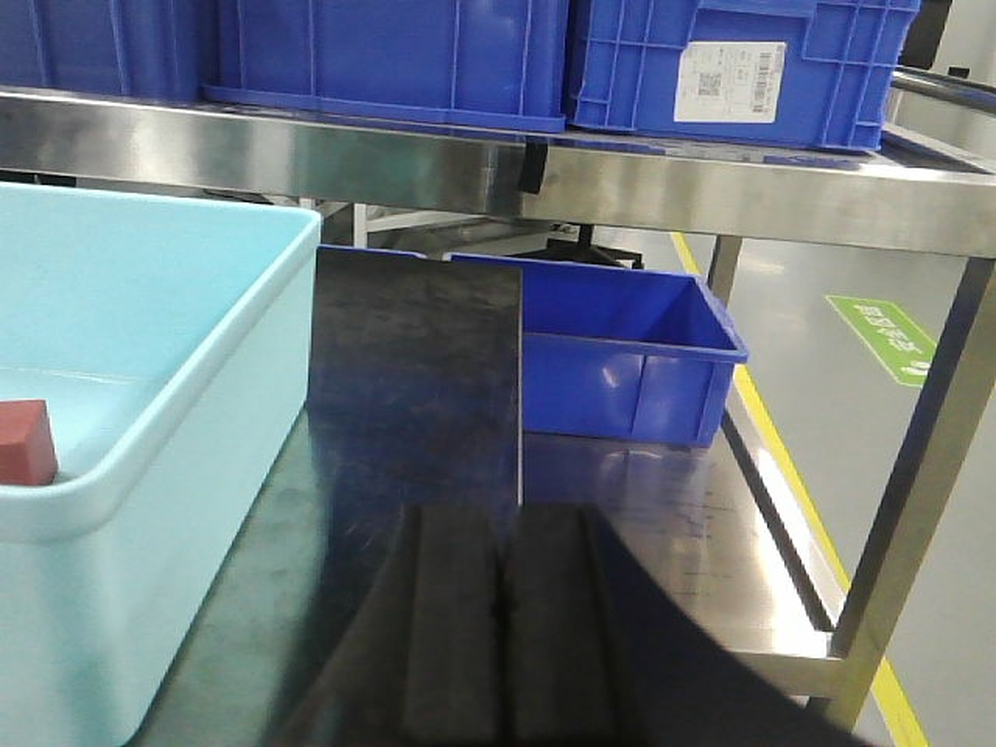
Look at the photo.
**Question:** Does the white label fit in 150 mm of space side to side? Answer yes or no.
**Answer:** Yes.

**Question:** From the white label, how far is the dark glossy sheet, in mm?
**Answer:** 463

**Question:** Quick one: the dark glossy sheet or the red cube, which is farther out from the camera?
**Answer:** dark glossy sheet

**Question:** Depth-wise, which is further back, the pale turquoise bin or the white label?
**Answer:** white label

